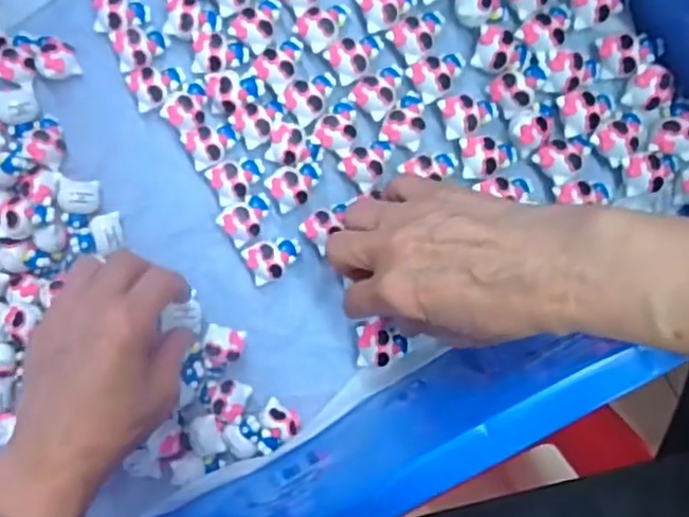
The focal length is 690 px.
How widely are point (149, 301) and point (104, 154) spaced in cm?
13.4

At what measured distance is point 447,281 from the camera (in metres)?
0.321

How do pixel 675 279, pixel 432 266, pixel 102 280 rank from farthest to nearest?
pixel 102 280 > pixel 432 266 > pixel 675 279

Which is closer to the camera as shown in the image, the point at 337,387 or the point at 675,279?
the point at 675,279

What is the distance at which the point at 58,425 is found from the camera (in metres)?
0.313

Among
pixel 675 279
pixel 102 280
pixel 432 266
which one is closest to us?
pixel 675 279

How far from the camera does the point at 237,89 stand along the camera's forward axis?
418mm

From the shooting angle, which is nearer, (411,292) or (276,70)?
(411,292)

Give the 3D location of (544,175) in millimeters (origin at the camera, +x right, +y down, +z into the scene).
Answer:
(121, -51, 437)

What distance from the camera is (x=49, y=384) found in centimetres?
32.2

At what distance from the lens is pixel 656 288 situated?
0.901ft

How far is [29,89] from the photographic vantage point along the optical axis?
421 millimetres

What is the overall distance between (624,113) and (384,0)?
6.38 inches

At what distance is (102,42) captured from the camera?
428 millimetres

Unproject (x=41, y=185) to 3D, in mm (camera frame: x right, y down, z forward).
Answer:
(-191, -46, 416)

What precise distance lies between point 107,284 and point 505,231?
0.208 m

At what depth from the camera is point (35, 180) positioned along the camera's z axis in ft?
1.368

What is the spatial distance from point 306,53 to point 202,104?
73 millimetres

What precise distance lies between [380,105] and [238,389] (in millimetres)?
198

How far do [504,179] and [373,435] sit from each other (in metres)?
0.174

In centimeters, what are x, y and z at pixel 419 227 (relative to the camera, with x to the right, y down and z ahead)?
(3.5, -1.5, 33.4)

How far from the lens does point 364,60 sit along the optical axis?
0.421 meters

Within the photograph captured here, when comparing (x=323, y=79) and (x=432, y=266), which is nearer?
(x=432, y=266)
